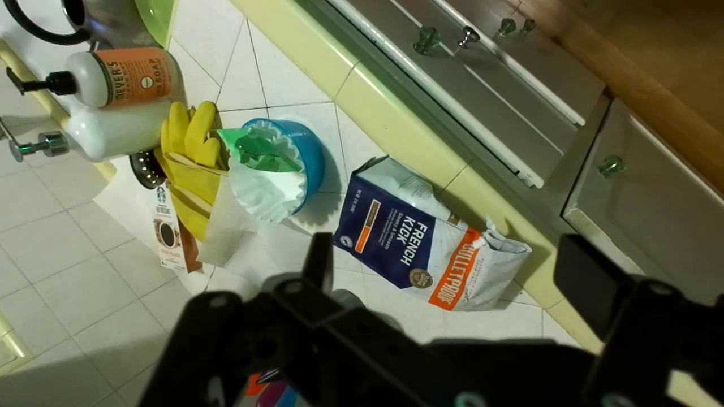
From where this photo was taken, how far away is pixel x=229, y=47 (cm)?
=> It's about 52.5 centimetres away.
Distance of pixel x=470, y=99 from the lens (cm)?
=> That's 53.1 centimetres.
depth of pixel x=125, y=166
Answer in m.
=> Around 0.799 metres.
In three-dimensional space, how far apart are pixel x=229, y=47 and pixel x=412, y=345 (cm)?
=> 52.7 centimetres
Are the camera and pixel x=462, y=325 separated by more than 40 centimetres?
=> yes
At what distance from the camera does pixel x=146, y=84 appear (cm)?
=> I'd estimate 56.4 centimetres.
